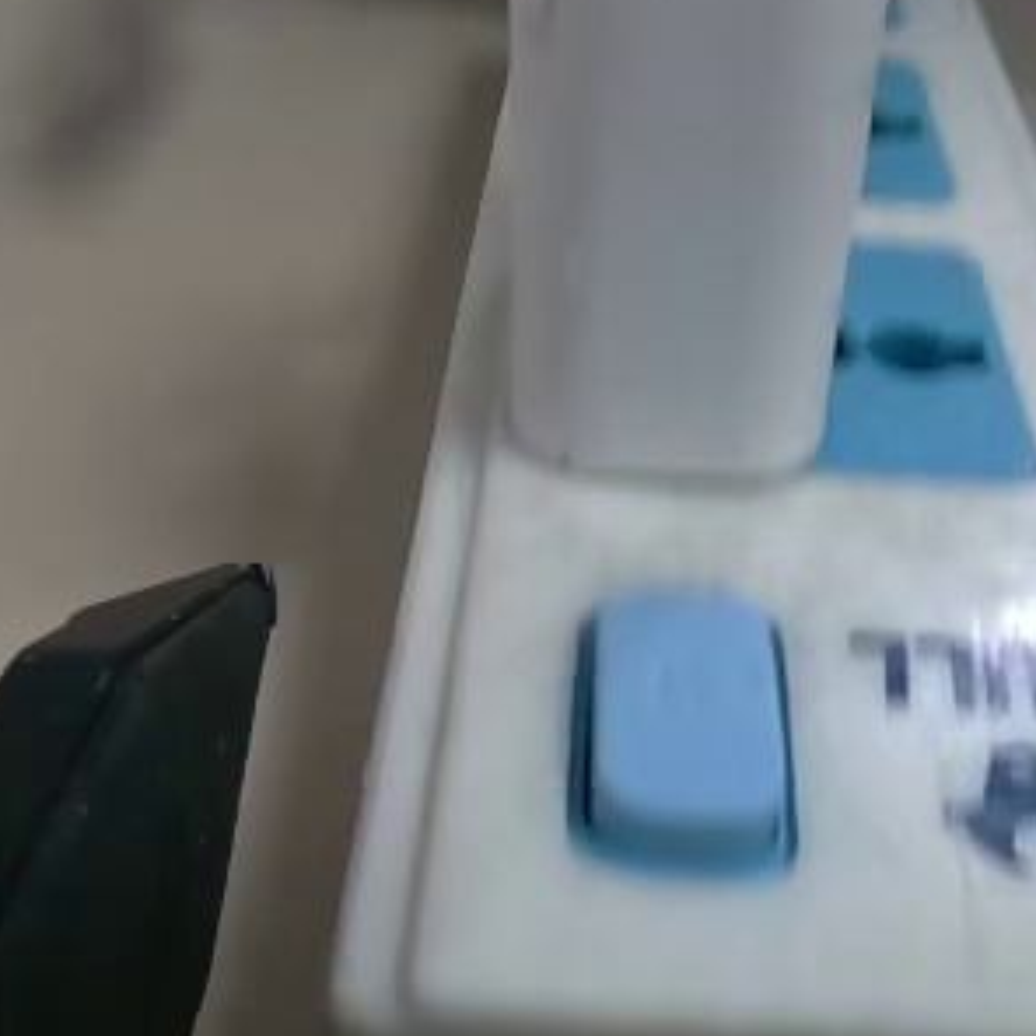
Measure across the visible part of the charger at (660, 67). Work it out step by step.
Physical size ≈ 2.3 cm
Edge pixels: (514, 61), (874, 76)
Apparent size = √((874 − 514)² + (76 − 61)²) = 360 px
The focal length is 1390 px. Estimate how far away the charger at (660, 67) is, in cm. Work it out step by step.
Depth = focal length × physical size ÷ apparent size = 1390 × 2.3 ÷ 360 = 8.9 cm
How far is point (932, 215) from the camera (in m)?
0.137
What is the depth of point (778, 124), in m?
0.087
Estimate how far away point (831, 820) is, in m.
0.083
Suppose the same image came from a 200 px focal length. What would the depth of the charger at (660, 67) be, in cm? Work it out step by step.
Depth = focal length × physical size ÷ apparent size = 200 × 2.3 ÷ 360 = 1.3 cm
